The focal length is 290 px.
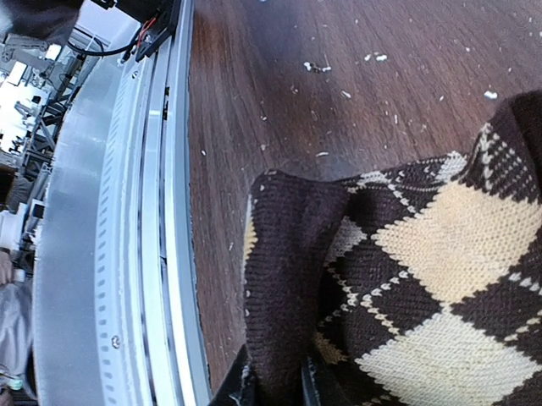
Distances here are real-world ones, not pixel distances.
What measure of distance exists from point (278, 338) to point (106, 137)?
0.319 m

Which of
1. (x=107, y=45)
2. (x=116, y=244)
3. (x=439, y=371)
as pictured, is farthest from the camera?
(x=107, y=45)

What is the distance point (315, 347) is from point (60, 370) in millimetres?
382

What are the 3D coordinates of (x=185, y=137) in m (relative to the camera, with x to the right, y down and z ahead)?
(-0.061, -0.043, 0.187)

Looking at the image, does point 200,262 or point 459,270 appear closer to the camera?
point 459,270

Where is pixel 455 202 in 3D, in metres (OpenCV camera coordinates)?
(0.050, 0.000, 0.070)

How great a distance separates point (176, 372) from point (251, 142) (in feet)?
0.434

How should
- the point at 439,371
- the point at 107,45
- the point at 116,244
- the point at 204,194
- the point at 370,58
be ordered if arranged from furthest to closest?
1. the point at 107,45
2. the point at 116,244
3. the point at 204,194
4. the point at 370,58
5. the point at 439,371

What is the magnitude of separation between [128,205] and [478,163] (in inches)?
8.80

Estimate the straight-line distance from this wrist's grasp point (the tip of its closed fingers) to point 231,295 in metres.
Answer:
0.041

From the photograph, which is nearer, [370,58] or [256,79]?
[370,58]

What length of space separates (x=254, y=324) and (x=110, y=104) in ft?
1.213

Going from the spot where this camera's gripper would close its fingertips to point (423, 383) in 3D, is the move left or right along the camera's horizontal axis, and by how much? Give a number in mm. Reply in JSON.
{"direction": "right", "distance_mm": 40}

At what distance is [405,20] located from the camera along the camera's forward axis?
10.7cm

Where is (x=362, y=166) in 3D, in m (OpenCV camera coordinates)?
(0.033, -0.013, 0.105)

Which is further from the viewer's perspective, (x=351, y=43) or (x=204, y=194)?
(x=204, y=194)

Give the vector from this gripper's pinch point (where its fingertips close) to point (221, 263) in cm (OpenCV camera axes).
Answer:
(-2.7, -2.5, 4.2)

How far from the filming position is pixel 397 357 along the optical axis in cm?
6.9

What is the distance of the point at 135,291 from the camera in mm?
172

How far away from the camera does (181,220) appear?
16.3 centimetres

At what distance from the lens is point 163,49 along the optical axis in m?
0.268

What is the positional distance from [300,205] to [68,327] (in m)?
0.327

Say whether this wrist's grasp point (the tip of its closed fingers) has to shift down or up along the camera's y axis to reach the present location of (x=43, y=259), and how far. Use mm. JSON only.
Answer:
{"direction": "down", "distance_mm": 51}

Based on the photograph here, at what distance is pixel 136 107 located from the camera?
0.254 m

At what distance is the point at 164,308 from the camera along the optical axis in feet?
0.499

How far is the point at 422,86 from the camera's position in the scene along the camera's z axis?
0.097 metres

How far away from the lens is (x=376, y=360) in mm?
72
